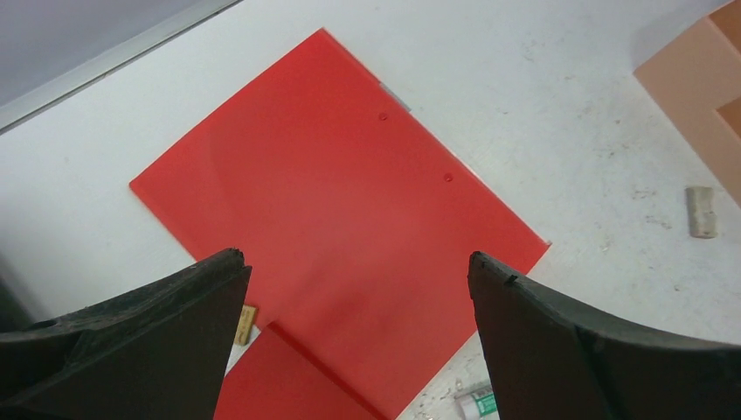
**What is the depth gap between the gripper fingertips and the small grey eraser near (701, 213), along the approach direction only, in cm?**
17.0 cm

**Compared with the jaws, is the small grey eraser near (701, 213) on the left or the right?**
right

